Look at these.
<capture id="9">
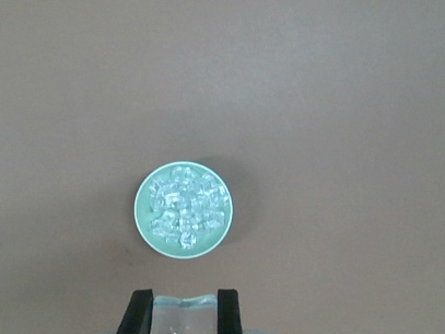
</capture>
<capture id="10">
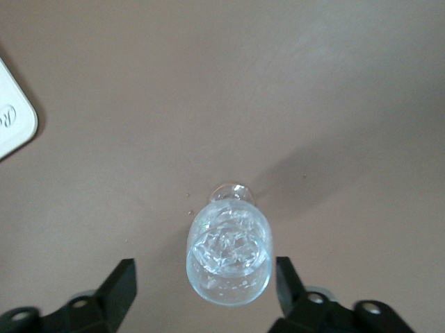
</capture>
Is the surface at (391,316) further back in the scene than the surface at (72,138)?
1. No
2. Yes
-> 1. No
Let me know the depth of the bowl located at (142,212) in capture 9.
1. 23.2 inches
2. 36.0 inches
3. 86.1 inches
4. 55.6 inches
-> 1. 23.2 inches
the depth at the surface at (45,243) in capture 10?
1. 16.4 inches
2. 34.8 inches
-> 1. 16.4 inches
